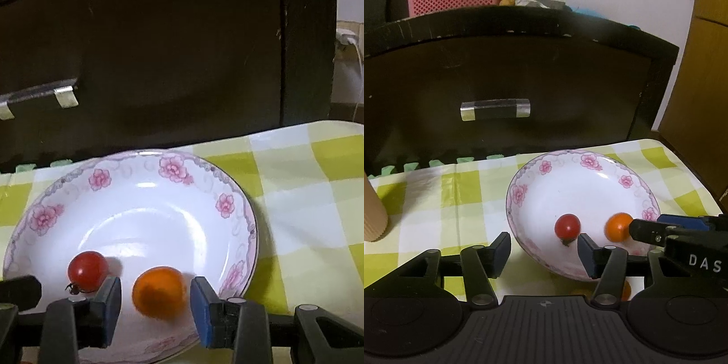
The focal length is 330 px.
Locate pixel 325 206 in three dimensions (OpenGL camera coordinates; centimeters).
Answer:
(11.4, -1.8, -24.6)

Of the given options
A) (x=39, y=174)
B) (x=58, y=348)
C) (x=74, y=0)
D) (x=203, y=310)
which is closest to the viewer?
(x=58, y=348)

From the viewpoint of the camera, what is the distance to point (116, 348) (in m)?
0.180

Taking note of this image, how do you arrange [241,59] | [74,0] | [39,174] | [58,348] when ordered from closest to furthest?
1. [58,348]
2. [74,0]
3. [241,59]
4. [39,174]

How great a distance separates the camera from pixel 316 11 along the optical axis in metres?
0.230

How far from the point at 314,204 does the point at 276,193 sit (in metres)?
0.033

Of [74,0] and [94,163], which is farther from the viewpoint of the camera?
[94,163]

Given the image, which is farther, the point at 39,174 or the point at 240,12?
the point at 39,174

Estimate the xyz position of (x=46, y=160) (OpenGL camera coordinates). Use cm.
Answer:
(-15.1, 2.6, -34.9)

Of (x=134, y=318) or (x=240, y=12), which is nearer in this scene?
(x=134, y=318)

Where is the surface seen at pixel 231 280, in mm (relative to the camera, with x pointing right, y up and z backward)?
(31, -59, -195)

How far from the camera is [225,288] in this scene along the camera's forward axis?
0.192 m

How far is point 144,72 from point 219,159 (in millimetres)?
103

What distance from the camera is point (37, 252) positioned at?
23.9 cm

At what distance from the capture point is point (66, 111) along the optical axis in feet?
1.009

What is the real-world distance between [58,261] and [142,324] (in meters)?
0.090

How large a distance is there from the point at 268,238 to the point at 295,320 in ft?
0.510

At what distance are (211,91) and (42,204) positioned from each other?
17.7 centimetres

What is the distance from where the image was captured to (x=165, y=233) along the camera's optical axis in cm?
25.1

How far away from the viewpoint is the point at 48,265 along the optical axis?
23.7 cm

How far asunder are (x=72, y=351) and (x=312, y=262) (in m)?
0.194

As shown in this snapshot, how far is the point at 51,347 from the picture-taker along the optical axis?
0.209 feet

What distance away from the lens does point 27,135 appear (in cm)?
32.8
